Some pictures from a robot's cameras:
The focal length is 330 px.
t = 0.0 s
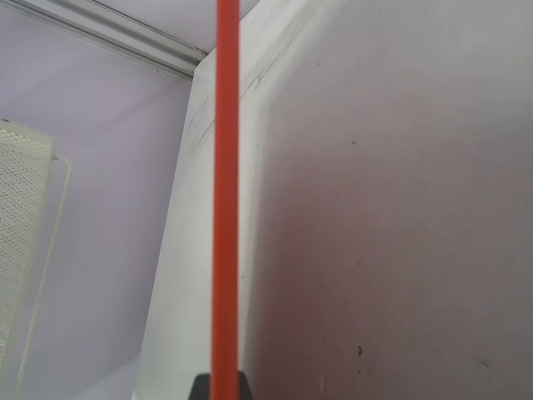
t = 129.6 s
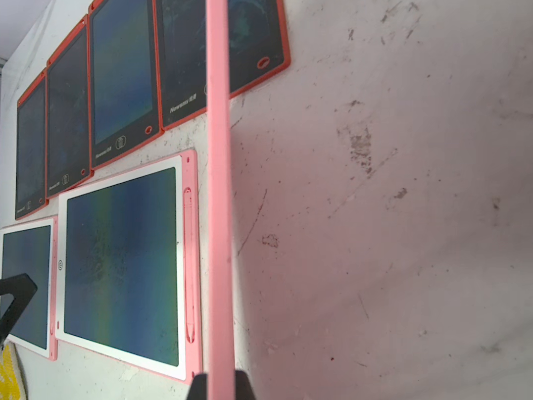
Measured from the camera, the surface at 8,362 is 0.508 meters away.
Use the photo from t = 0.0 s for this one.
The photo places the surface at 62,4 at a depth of 0.354 meters.
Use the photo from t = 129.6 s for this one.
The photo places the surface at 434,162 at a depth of 0.193 meters.
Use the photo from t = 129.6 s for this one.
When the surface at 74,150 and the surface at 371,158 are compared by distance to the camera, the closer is the surface at 371,158.
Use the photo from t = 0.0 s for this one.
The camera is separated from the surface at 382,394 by 0.122 meters.
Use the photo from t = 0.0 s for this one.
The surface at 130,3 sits 0.367 meters from the camera.
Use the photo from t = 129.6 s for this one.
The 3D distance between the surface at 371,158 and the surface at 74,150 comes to 0.397 meters.
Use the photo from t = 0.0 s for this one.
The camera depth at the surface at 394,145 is 0.139 meters.
